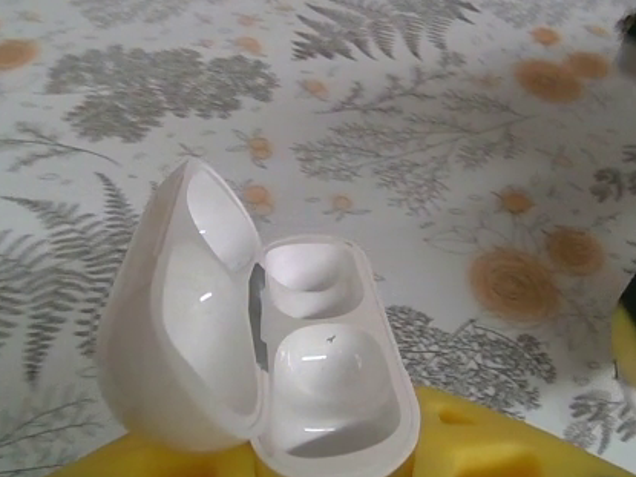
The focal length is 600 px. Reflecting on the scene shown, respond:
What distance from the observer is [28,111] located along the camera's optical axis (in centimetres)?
31.9

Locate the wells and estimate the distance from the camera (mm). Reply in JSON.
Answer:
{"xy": [301, 270], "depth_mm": 108}

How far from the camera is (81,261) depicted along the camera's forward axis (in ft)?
0.85

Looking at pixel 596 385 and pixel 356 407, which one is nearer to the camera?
pixel 356 407

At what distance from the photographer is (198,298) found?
7.5 centimetres

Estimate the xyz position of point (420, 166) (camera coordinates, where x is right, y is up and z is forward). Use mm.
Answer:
(55, 39, 317)

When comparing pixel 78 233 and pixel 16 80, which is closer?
pixel 78 233

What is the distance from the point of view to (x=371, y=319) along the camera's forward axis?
8.9 centimetres

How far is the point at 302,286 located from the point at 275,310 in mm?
16

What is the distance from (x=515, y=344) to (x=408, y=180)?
0.10 metres

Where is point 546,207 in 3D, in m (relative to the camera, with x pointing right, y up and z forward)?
(0.118, 0.016, 0.306)

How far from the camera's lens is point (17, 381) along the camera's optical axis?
22.5cm

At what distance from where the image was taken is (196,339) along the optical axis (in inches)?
2.74

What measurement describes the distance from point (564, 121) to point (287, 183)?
17.7 cm

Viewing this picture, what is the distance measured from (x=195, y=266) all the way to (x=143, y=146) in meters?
0.25

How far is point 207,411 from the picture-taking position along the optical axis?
2.46 inches

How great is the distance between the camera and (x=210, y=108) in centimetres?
33.3

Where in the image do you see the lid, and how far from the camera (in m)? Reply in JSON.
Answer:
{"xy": [172, 309], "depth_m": 0.069}

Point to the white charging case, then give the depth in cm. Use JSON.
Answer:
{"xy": [333, 422], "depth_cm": 7.6}

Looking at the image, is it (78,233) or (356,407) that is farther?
(78,233)
